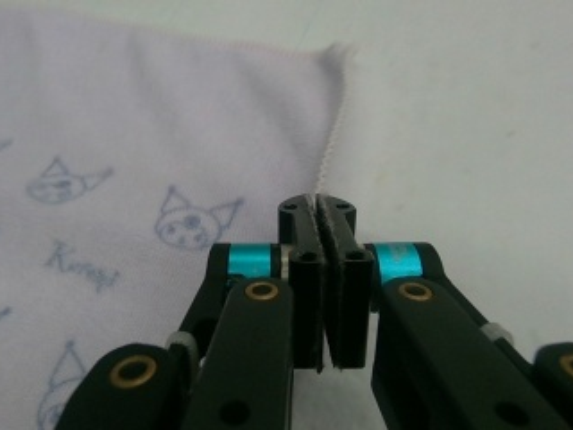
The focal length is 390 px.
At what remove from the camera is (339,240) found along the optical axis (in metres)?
0.084

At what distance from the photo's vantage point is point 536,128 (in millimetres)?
153

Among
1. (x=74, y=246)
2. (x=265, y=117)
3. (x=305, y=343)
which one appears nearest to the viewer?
(x=305, y=343)

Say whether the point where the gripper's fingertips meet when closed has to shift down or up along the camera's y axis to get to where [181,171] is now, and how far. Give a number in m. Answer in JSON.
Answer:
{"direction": "up", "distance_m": 0.024}

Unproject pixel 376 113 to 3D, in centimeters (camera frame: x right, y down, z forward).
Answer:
(3.7, -4.2, 16.2)

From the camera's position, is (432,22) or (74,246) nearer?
(74,246)

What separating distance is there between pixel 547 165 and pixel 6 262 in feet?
0.654

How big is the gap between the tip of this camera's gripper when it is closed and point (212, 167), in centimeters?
5.8

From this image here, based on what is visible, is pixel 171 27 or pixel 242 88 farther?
pixel 171 27

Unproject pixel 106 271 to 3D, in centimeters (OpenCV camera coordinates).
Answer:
(-6.2, 2.0, 13.2)

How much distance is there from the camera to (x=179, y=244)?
5.34 inches

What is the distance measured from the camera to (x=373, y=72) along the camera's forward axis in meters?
0.175

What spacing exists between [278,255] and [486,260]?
0.255ft

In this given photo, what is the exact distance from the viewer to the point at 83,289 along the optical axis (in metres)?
0.129

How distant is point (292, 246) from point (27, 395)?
0.095 meters

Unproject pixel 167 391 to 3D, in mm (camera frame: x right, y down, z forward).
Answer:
(-16, 23, 51)

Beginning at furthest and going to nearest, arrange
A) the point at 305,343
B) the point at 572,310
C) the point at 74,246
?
1. the point at 74,246
2. the point at 572,310
3. the point at 305,343

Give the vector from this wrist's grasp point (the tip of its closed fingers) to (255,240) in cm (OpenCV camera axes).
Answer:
(-1.5, 0.2, 0.9)

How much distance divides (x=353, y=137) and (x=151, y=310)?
0.325 feet

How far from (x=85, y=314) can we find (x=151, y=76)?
0.378 feet

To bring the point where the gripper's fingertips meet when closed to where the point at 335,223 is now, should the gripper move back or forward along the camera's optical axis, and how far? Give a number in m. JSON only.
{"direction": "back", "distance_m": 0.022}

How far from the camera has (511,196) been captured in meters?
0.138

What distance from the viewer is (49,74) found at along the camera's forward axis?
190 mm

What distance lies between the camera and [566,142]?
0.149 meters

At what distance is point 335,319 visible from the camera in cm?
8.3

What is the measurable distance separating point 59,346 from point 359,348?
0.095 metres

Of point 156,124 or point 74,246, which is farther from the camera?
point 156,124
